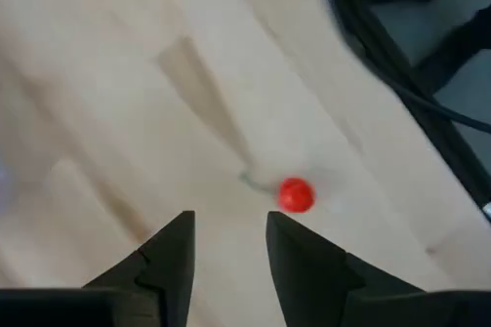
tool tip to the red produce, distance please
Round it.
approx. 13 cm
